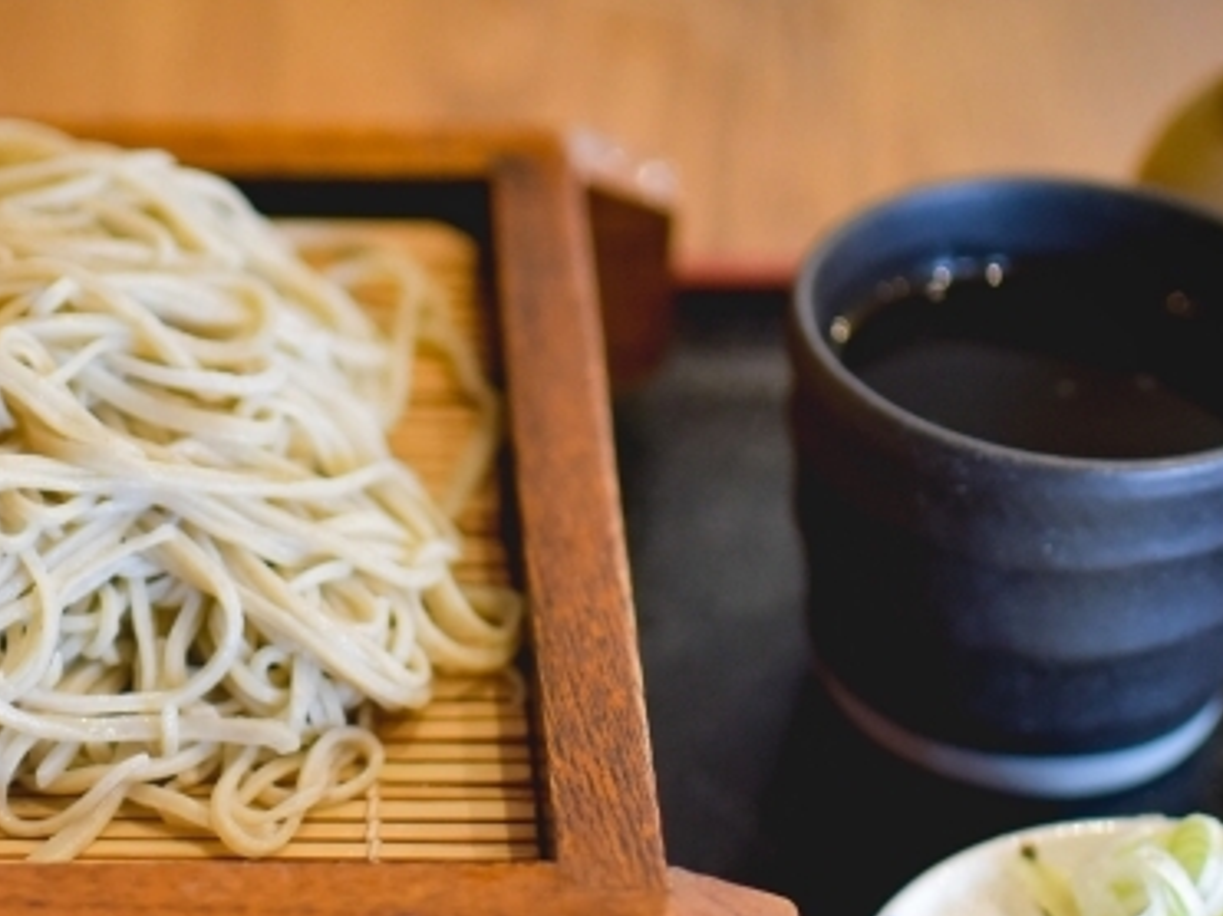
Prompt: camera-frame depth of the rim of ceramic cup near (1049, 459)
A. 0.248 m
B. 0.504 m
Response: B

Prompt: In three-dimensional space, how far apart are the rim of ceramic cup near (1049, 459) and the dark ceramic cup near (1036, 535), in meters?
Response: 0.012 m

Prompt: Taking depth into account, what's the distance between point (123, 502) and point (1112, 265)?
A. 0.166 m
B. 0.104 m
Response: A

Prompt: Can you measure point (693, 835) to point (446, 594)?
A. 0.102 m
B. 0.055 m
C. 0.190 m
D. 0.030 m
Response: B

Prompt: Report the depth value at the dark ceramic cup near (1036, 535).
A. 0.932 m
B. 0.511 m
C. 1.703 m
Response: B

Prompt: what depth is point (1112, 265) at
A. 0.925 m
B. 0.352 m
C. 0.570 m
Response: C

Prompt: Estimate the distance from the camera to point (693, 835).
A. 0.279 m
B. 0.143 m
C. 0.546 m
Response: C

